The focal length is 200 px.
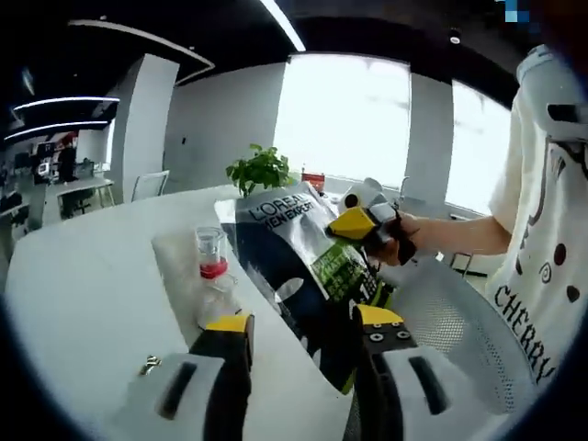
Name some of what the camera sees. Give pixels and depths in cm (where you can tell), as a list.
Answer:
- clear plastic sheet (183, 266)
- white table (82, 293)
- red band (214, 270)
- green plant (260, 170): 98.9 cm

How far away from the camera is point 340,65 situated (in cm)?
204.5

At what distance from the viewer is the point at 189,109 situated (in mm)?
2655

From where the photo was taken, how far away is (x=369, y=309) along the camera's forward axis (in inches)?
4.00

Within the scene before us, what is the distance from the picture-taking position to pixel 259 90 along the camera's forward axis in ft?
7.77

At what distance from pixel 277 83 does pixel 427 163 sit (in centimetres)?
233.2

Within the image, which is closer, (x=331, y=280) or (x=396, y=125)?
(x=331, y=280)

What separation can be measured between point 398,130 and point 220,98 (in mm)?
2714

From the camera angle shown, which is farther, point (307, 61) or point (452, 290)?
point (307, 61)

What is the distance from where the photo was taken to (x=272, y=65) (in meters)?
2.22

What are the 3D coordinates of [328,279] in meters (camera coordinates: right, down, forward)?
(0.021, 0.041, 0.128)

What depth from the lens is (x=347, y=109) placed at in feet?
7.26

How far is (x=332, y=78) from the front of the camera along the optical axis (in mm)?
2135

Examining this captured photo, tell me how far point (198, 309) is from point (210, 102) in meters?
3.44

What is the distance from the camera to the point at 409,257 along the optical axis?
23.7 centimetres

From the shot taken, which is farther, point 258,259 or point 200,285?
point 200,285

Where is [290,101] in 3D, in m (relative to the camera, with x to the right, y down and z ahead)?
(-0.101, -1.667, 2.369)
